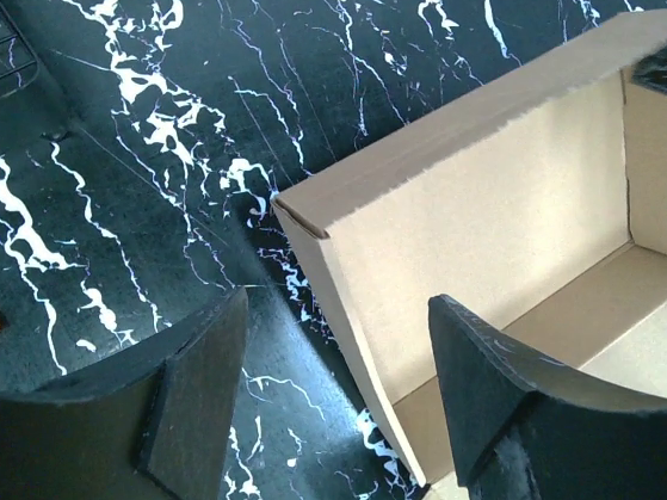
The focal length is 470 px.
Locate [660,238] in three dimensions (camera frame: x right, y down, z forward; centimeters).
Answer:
(25.0, -0.9, 34.6)

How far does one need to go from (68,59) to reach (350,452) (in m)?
0.31

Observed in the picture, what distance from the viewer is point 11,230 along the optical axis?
0.28 metres

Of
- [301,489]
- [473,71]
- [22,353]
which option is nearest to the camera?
[22,353]

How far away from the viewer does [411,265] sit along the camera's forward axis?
11.54 inches

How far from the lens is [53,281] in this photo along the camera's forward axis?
280mm

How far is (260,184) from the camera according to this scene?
30.9 cm

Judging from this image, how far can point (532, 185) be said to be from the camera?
0.31m

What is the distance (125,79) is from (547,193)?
28.7cm

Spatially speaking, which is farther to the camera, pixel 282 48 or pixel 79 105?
pixel 282 48

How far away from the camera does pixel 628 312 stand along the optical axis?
1.043ft

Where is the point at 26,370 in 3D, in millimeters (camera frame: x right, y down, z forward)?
(-180, 71, 276)

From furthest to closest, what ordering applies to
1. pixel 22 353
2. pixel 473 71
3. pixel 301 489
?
pixel 473 71
pixel 301 489
pixel 22 353

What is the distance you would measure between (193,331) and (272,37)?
26.4cm

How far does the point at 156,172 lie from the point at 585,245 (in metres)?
0.32

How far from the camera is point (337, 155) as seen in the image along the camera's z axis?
32.1 cm

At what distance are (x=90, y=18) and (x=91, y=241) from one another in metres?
0.14

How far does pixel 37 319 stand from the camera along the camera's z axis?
0.28 meters

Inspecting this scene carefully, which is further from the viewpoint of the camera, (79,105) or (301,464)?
(301,464)

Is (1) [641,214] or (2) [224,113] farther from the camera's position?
(1) [641,214]

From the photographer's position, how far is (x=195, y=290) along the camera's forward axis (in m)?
0.30

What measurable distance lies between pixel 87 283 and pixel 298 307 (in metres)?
0.13

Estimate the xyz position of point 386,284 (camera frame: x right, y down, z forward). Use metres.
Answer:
(0.033, 0.022, 0.291)
